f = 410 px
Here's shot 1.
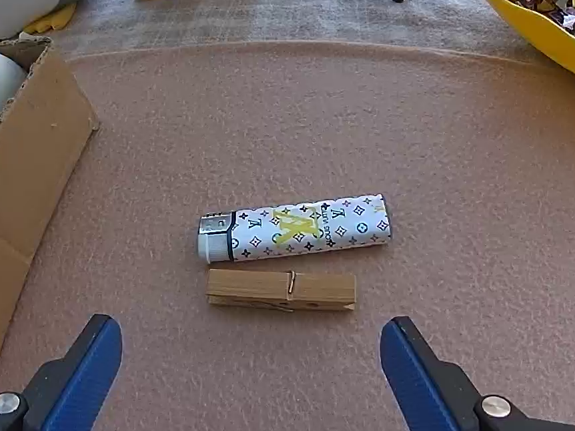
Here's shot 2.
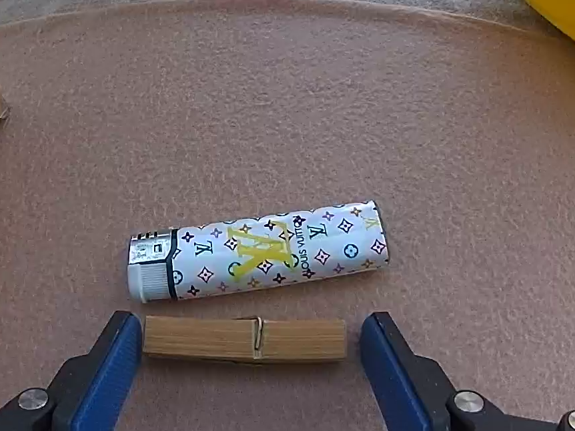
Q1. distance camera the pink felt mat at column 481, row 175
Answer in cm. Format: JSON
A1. {"value_cm": 13.9}

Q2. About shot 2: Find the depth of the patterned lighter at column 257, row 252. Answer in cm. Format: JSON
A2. {"value_cm": 12.2}

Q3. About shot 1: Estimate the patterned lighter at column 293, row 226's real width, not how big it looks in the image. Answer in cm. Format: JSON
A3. {"value_cm": 2.2}

